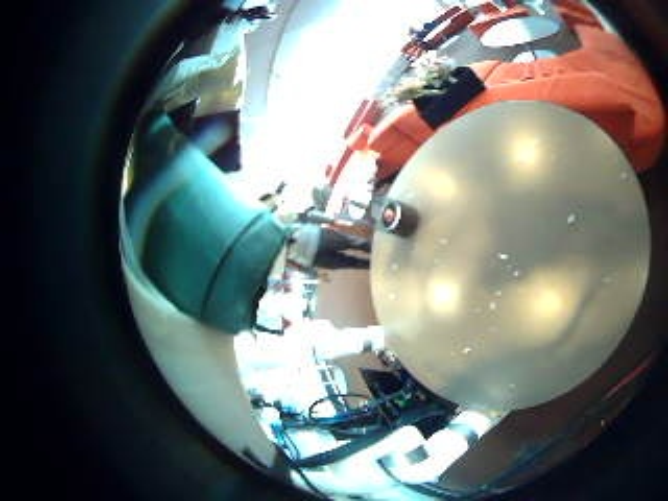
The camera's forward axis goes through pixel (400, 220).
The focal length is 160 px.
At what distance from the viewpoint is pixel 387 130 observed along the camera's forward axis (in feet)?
4.81

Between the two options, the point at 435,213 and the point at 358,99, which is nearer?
the point at 435,213

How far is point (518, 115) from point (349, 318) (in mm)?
2850

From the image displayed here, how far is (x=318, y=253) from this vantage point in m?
1.21

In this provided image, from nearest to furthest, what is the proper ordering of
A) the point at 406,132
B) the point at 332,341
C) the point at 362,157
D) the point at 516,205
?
1. the point at 516,205
2. the point at 332,341
3. the point at 406,132
4. the point at 362,157

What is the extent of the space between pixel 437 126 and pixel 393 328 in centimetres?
97.0

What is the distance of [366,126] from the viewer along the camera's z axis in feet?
7.52

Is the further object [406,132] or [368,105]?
[368,105]

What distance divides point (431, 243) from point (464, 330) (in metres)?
0.26

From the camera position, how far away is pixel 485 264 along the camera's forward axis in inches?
12.76

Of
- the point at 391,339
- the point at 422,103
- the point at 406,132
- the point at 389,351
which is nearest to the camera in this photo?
the point at 391,339

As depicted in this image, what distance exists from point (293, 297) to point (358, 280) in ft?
11.09

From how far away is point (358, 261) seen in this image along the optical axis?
153.0cm

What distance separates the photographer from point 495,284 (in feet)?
0.95

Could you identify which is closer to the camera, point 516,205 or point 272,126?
point 516,205

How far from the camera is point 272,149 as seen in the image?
144.23 inches

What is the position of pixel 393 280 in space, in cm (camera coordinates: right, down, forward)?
(-2.7, 21.9, 54.8)

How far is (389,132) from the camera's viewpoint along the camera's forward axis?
1.49 meters

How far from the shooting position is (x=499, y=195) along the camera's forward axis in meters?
0.34

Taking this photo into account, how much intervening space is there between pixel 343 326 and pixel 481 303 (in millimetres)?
2785

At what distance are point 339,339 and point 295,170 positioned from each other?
5.42 m

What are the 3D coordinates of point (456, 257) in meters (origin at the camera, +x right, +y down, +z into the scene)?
(0.143, 0.096, 0.388)

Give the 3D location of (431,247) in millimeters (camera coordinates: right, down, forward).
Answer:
(90, 80, 461)
